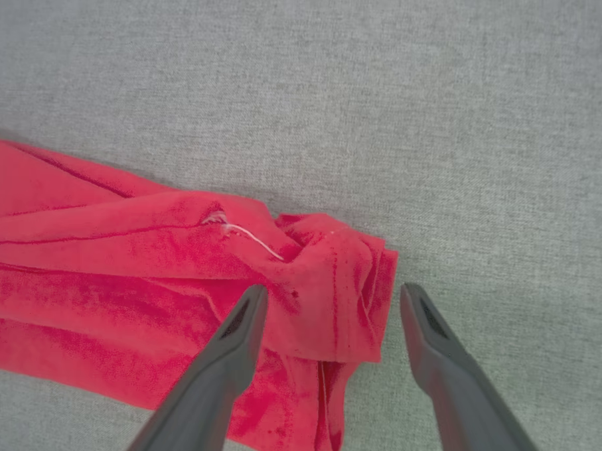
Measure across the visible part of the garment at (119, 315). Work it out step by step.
Physical size ≈ 10.5 cm
Endpoints: (99, 393), (154, 182)
Size in the image = √((154 - 99)² + (393 - 182)²) = 218 px
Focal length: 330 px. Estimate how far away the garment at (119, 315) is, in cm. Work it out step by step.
Depth = focal length × physical size / size in the image = 330 × 10.5 / 218 = 15.9 cm
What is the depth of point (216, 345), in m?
0.079
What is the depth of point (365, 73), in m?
0.158
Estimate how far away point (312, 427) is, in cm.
13.3
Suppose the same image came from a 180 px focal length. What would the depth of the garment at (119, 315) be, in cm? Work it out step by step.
Depth = focal length × physical size / size in the image = 180 × 10.5 / 218 = 8.7 cm
